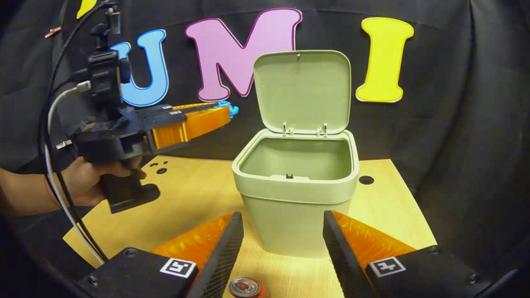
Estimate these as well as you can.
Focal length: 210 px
The cream desktop bin — depth? Depth: 0.503 m.
I'm curious how wide the lid at pixel (x=302, y=77) is. Something like 0.187 m.
Depth of the lid at pixel (x=302, y=77) from the viewer? Maybe 0.376 m.
